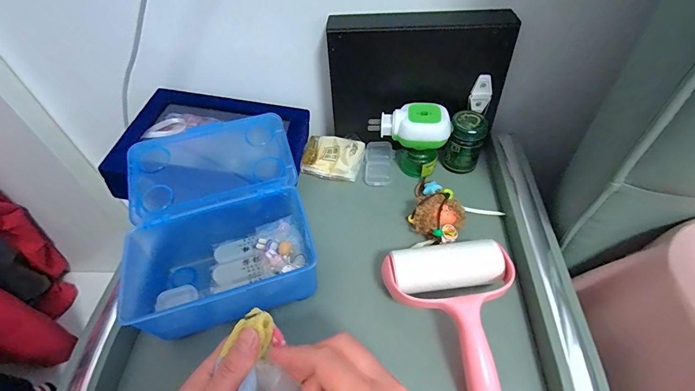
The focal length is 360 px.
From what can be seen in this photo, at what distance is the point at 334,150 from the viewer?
1.529 feet

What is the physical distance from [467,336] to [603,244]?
17.7 cm

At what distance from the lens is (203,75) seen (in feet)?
1.536

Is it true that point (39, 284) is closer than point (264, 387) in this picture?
No

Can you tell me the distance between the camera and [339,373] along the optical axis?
21.8 cm

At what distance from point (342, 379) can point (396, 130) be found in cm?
27.1

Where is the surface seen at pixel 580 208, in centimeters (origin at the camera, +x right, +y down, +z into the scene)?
(21.7, 1.2, 33.4)

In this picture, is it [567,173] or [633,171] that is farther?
[567,173]

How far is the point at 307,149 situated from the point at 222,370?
0.976ft

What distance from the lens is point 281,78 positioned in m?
0.465

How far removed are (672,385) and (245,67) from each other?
0.516 m

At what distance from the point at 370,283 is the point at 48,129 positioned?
30.14 inches

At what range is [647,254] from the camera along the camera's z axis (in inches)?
12.06

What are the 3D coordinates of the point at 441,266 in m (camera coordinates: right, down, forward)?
(0.088, 0.067, 0.337)

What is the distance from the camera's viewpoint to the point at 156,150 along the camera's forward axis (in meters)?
0.385

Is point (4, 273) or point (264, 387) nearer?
point (264, 387)

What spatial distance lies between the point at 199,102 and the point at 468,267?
39.2 centimetres

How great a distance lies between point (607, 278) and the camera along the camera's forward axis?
335 mm

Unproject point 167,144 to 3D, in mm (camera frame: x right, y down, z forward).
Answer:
(-197, -55, 391)

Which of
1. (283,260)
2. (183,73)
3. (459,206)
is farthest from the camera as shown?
(183,73)

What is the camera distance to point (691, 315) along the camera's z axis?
0.260 metres

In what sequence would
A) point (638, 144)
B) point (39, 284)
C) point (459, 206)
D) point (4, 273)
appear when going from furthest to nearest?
point (39, 284) > point (4, 273) > point (459, 206) > point (638, 144)

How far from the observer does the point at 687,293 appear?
26.8 cm
